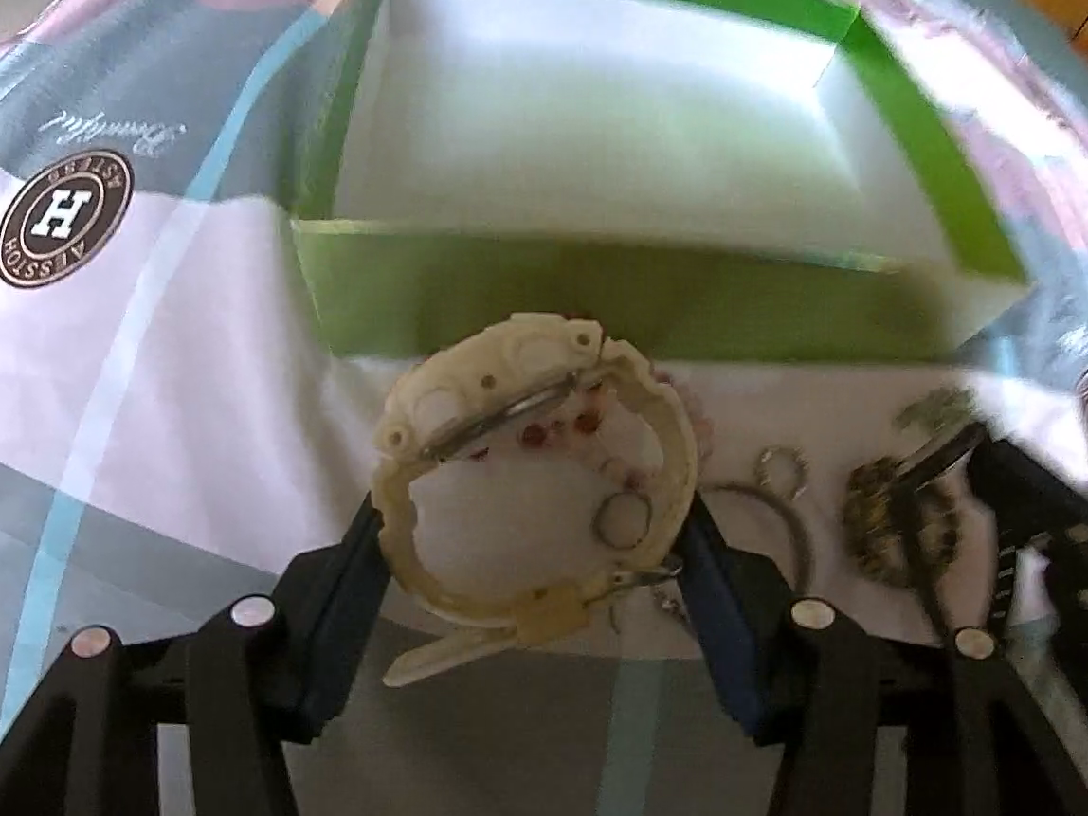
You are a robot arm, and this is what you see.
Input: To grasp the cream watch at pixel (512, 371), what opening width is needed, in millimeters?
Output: roughly 59 mm
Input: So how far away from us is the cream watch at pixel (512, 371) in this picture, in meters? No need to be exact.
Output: Approximately 0.10 m.
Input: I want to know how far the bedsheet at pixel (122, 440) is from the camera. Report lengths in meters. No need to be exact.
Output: 0.16 m.
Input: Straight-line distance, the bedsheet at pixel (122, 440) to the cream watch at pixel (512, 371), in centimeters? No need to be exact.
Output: Around 15 cm, point to point.
